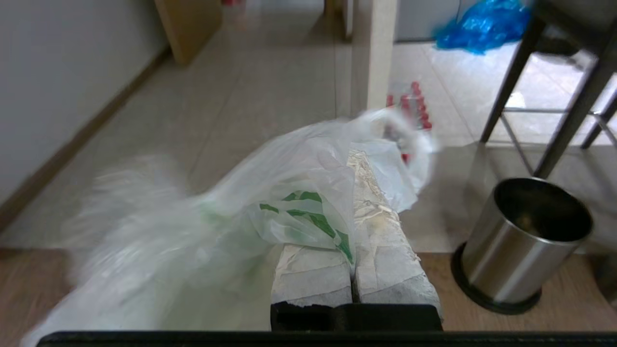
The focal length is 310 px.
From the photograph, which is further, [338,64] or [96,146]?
[338,64]

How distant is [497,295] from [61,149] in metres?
1.754

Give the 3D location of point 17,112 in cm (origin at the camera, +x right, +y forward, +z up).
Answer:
(-112.9, 119.1, 24.5)

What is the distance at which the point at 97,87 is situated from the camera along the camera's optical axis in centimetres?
158.8

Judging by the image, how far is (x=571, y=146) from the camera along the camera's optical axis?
131.1cm

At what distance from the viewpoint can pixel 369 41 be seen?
58.7 cm

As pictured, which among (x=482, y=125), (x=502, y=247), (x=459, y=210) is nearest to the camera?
(x=502, y=247)

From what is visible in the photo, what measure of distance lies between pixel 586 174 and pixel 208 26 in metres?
2.594

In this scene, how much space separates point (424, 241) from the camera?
0.998 meters

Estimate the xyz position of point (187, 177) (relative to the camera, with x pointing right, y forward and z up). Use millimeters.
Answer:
(-507, 1289, -7)

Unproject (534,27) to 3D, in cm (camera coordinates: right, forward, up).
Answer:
(72.9, 99.3, 47.8)

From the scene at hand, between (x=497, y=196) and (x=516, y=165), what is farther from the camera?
(x=516, y=165)

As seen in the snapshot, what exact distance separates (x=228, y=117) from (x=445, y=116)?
1093mm

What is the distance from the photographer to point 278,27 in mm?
2662

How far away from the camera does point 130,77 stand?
1.859m

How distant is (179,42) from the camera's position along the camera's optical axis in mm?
2025

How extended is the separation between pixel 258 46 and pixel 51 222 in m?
1.750

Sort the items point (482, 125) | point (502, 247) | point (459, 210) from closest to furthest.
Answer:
point (502, 247) → point (459, 210) → point (482, 125)

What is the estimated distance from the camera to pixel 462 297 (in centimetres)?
85.7

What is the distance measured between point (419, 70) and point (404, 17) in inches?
18.57

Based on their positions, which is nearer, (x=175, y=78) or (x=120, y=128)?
(x=120, y=128)

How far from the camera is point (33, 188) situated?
4.076ft

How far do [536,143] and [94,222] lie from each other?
1.810 metres
